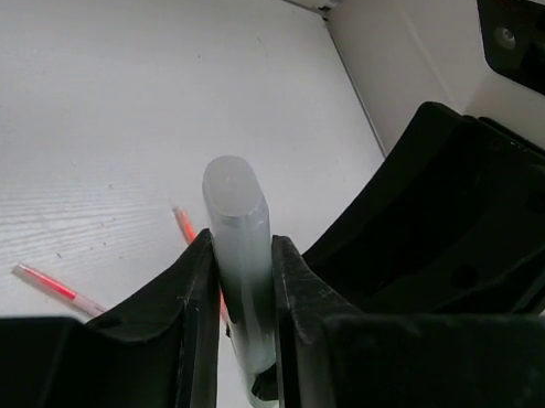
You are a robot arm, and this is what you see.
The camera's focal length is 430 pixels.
The direct distance between the surface at (322,124) and the surface at (414,307) works out to twenty-six inches.
The distance between the lens and the surface at (471,47) is thirty-three inches.
In the real scene, the surface at (438,82) and the surface at (314,231) are separated by eighteen inches, point to point.
Of the surface at (322,124) and the surface at (200,394), the one with the larger depth is the surface at (322,124).
The distance from the camera to the surface at (438,82) comes out to thirty-five inches.
From where the picture was taken, the surface at (314,231) is about twenty-five inches away.
The surface at (236,242) lies at roughly four inches from the camera.
The 3D distance between the surface at (236,242) and the surface at (471,47) comes to thirty-five inches.
